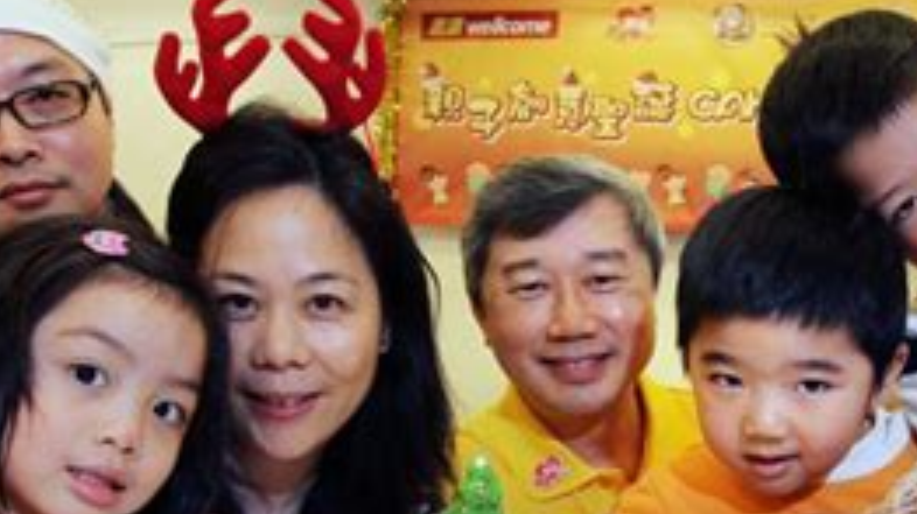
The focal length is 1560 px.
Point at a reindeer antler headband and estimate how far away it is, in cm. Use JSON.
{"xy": [236, 68], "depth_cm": 126.5}
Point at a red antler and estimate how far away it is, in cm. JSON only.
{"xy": [211, 57], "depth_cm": 126.5}
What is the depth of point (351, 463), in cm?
132.7
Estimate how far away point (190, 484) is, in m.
1.162
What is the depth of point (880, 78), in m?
1.156
